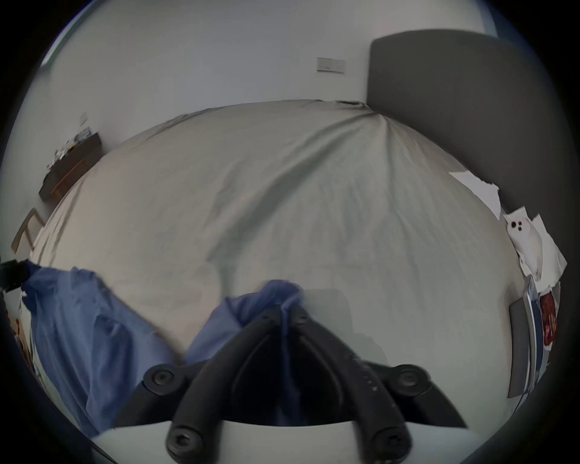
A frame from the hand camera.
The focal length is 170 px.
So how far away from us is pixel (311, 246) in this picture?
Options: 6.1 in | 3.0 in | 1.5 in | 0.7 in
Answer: 6.1 in
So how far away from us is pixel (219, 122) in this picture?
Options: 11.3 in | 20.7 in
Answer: 20.7 in
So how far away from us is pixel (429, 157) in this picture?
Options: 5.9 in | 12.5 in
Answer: 12.5 in
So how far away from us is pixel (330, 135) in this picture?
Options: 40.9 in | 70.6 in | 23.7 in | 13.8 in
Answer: 13.8 in
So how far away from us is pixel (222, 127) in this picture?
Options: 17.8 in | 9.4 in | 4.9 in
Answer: 17.8 in
